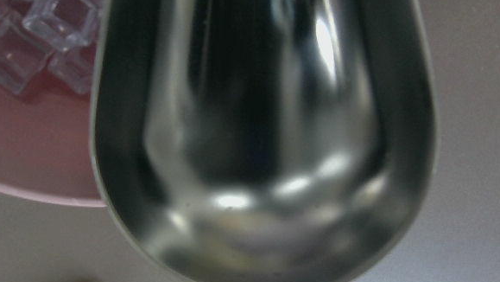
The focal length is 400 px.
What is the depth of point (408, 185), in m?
0.11
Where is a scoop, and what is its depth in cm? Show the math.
Location: (263, 126)
Opposite edges: (101, 191), (424, 191)
Size in the image = 424 − 101 = 323 px
Physical size ≈ 9.5 cm
Distance from the camera = focal length × physical size / size in the image = 400 × 9.5 / 323 = 11.8 cm
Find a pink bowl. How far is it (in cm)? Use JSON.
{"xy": [20, 147], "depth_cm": 15.8}
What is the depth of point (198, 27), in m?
0.13
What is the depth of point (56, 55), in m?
0.17
